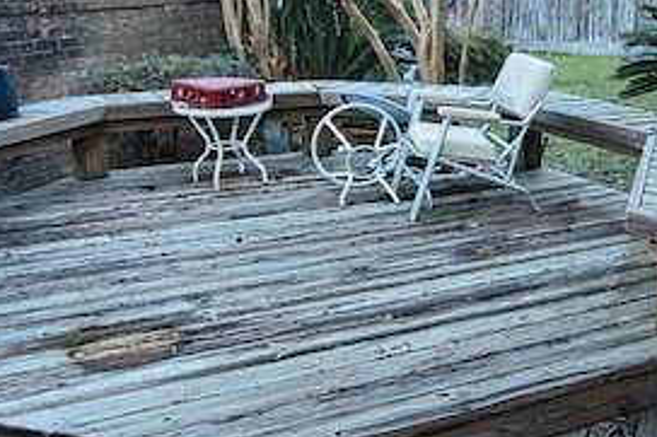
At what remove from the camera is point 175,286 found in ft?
10.3

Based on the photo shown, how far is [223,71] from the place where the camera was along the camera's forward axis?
19.3 feet

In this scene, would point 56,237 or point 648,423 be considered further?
point 56,237

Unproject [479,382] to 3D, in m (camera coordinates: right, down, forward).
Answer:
(0.43, 0.46, 2.27)

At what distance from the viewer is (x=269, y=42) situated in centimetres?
599

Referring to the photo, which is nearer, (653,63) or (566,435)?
(566,435)

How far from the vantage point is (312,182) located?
443cm

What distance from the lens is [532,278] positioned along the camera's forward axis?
2979 mm

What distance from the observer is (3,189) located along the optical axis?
5.51m

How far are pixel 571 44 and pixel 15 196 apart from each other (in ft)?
31.1

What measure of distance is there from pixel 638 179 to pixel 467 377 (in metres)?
1.00

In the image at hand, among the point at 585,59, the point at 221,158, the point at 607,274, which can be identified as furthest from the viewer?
the point at 585,59

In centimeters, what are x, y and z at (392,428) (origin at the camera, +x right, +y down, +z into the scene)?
(17, 53, 209)

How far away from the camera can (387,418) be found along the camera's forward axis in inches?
83.8

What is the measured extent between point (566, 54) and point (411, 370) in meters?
10.3

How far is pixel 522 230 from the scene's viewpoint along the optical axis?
3.51m

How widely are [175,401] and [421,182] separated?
1706 mm

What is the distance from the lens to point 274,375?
243cm

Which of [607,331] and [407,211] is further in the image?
[407,211]

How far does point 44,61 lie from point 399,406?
14.7ft

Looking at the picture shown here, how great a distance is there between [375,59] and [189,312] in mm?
3486

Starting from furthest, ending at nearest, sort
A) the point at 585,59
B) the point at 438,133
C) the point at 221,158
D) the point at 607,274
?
the point at 585,59
the point at 221,158
the point at 438,133
the point at 607,274

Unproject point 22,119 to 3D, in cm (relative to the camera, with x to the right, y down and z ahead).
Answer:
(-137, -46, 399)
